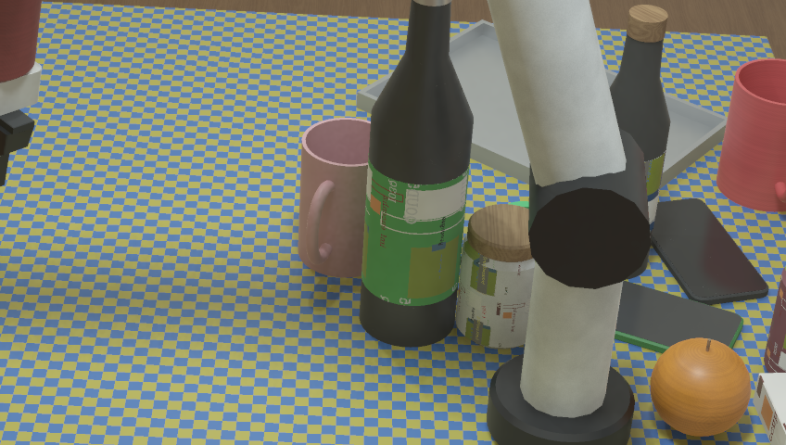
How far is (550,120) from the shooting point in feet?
3.909

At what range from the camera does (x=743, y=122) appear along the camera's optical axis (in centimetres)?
160.0

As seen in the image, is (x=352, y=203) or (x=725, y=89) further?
(x=725, y=89)

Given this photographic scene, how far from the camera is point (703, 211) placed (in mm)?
1609

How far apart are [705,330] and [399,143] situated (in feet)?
1.011

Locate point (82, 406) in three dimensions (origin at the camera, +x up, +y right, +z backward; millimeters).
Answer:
(-135, -227, -1357)

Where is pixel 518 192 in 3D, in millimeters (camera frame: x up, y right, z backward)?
(27, 111, -1633)

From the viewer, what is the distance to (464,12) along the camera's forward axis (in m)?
3.404

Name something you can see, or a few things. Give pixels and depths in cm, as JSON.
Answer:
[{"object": "mug", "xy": [334, 196], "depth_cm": 146.8}, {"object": "phone", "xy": [703, 254], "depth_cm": 155.4}]

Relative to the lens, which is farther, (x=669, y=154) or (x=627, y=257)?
(x=669, y=154)

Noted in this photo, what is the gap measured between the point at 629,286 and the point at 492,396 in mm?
218

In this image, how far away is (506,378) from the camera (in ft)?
4.451

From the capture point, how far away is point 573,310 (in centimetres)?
127.1

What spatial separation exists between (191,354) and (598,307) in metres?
0.330

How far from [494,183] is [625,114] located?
219 mm

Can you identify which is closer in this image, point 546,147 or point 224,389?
point 546,147

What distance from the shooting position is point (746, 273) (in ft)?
5.032

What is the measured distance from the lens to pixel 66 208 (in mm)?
1572
